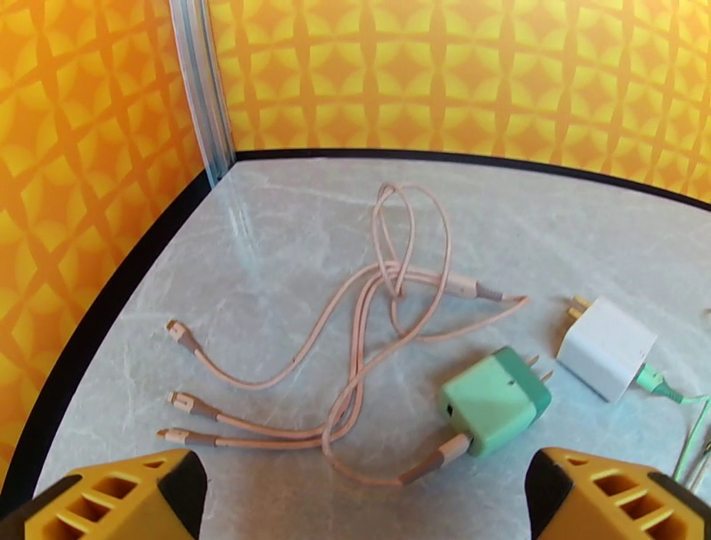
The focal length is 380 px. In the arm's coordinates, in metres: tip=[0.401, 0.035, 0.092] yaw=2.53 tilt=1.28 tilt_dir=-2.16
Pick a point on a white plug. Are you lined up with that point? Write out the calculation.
White plug: at (605, 345)
Going straight down, the gripper lands at: (375, 518)
Offset right in the picture ≈ 0.131 m
Offset up in the picture ≈ 0.067 m
Picture right, in the arm's axes = (cos(yaw), sin(yaw)) = (cos(2.53), sin(2.53)) = (-0.819, 0.574)
Picture up, in the arm's axes = (-sin(yaw), cos(yaw)) = (-0.574, -0.819)
Move = offset right * picture right + offset up * picture up = 0.131 * (-0.819, 0.574) + 0.067 * (-0.574, -0.819) = (-0.146, 0.020) m
New position = tip + move = (0.401, 0.035) + (-0.146, 0.020) = (0.255, 0.055) m
Distance to move = sqrt((-0.146)^2 + 0.020^2) = 0.147 m
Lined up (within 0.02 m)? 0.147 >= 0.02, so no
